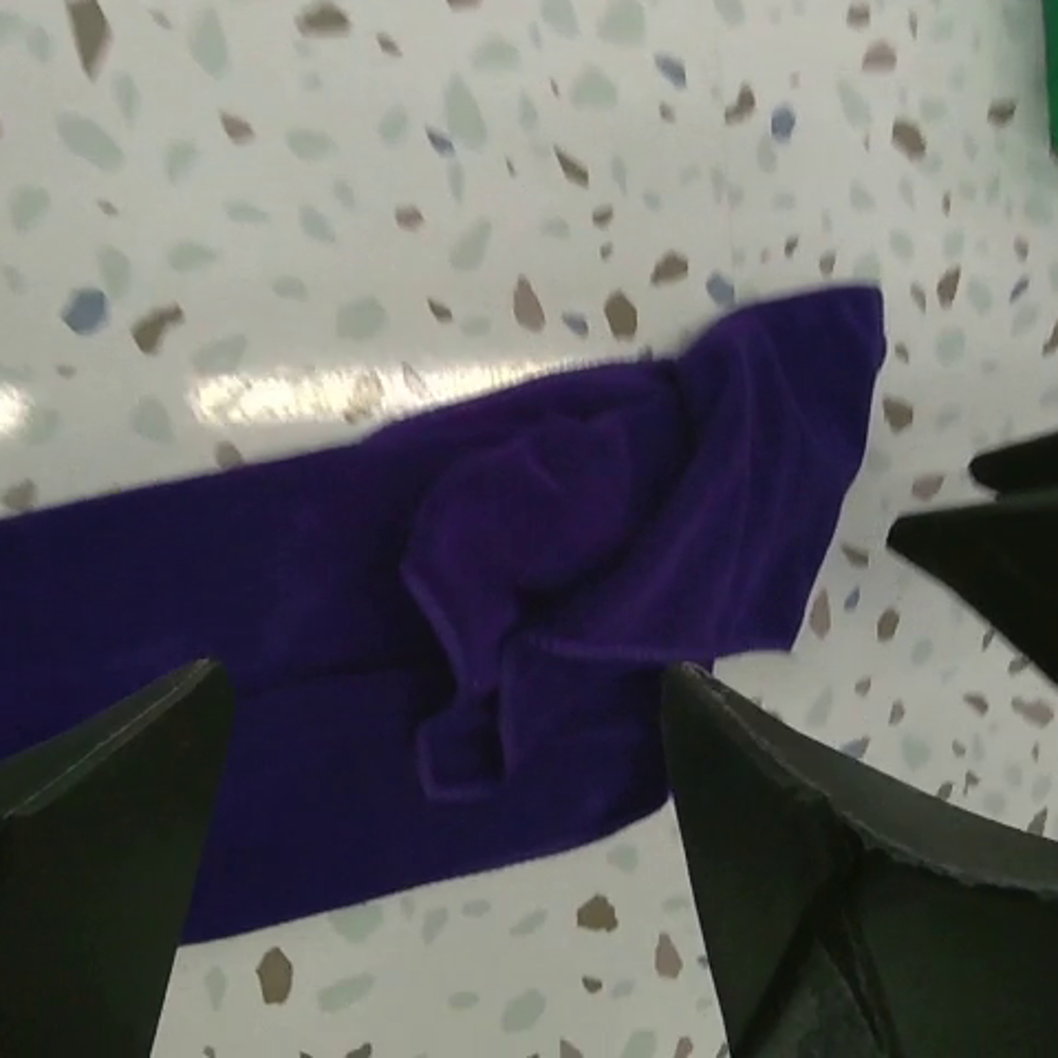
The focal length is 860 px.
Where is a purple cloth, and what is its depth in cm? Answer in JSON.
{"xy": [446, 605], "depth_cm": 27.8}
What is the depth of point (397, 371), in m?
0.315
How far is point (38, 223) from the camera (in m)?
0.274
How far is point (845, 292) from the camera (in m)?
0.362
